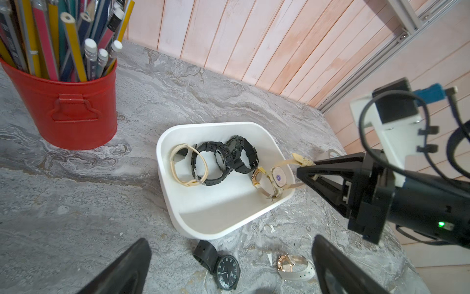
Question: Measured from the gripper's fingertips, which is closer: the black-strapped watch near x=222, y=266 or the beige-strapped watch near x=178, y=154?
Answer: the black-strapped watch

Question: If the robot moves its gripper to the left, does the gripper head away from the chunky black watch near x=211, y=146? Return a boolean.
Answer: false

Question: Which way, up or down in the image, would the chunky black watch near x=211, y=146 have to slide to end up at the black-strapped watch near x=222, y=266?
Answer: down

